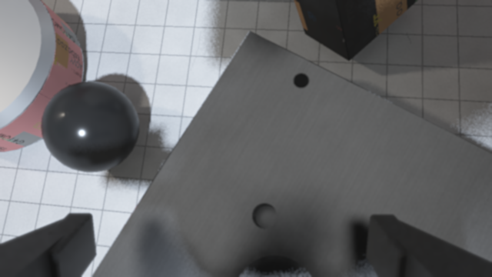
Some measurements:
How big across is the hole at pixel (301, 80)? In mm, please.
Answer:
6 millimeters
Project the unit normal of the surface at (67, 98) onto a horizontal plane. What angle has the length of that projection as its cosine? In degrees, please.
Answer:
68°
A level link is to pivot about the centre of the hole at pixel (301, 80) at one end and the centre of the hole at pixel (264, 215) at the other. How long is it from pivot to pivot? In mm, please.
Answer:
55 millimeters
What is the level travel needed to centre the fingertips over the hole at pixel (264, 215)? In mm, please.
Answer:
11 millimeters
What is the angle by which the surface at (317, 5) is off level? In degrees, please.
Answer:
90°
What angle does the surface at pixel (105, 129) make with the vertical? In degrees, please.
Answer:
42°
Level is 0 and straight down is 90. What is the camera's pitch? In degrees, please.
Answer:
75°
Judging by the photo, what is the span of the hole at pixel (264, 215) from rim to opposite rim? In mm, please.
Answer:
9 millimeters
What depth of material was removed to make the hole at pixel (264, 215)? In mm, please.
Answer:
17 millimeters
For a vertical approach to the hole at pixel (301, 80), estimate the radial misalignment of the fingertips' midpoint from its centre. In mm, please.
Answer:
65 millimeters
